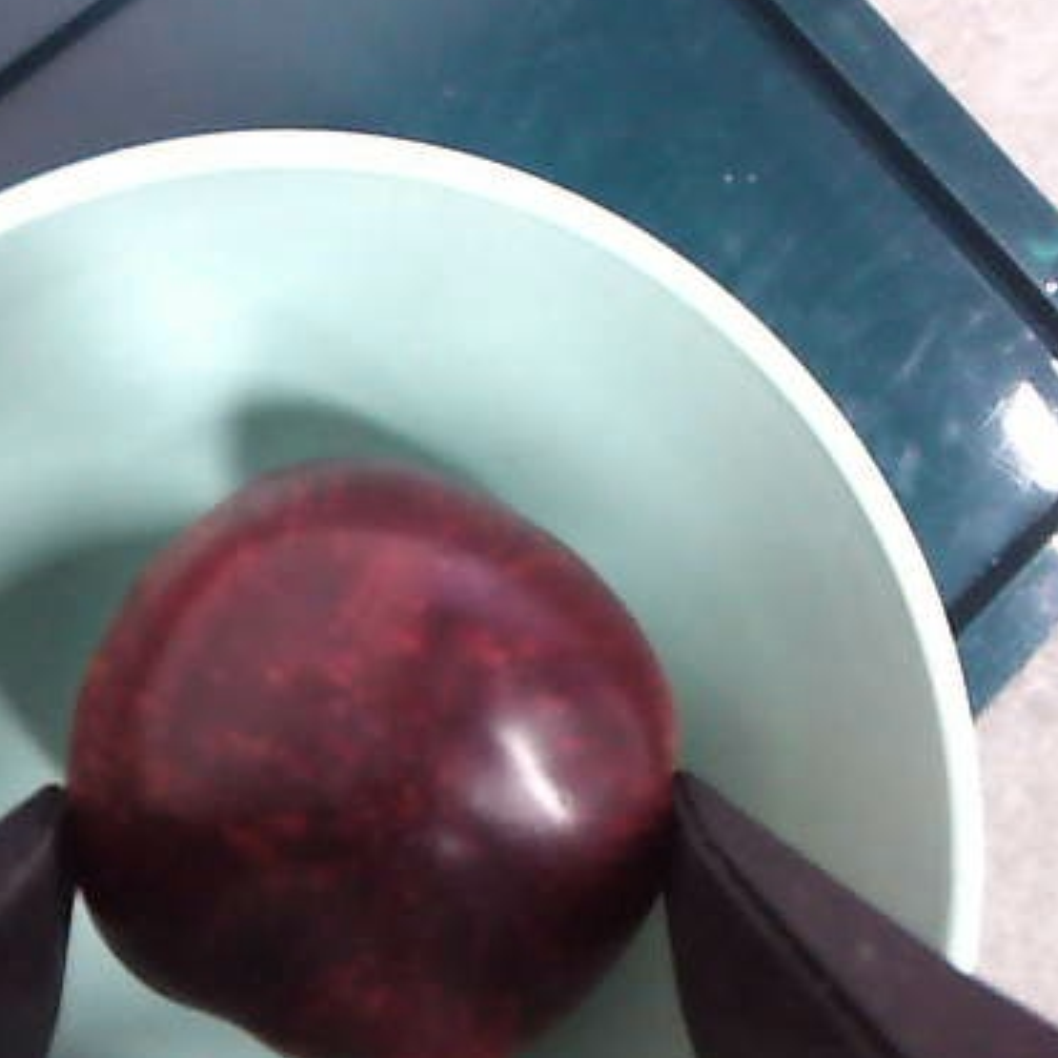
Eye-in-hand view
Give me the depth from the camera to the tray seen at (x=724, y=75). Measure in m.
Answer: 0.198 m.
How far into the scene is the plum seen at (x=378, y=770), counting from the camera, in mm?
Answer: 104 mm.
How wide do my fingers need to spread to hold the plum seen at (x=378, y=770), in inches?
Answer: 2.1 in.
